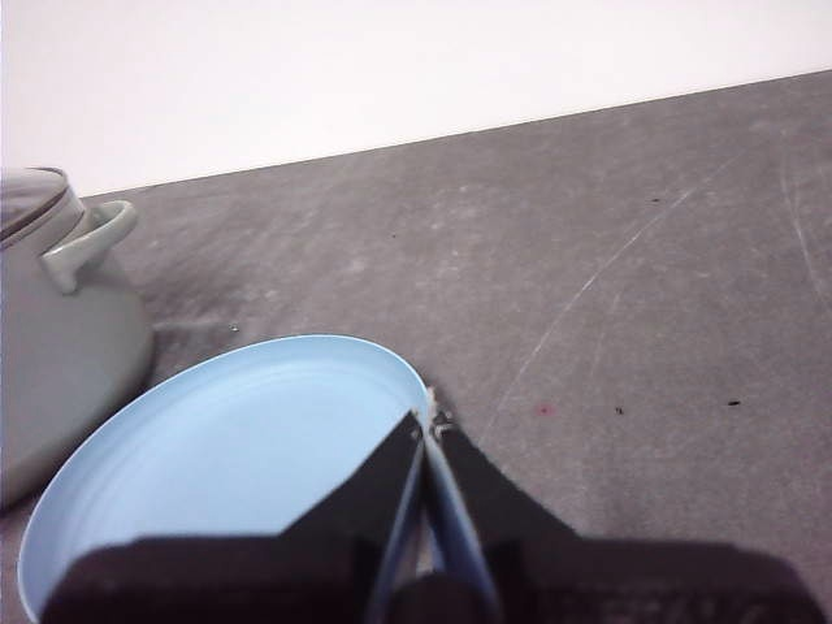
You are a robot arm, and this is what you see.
* **lateral move to align with the light-blue plate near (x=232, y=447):** Left by 108 millimetres
* **tool-frame up/down offset to the light-blue plate:** Down by 118 millimetres
* **forward distance from the jaw tips along the gripper's pointing direction to the light-blue plate:** 163 millimetres
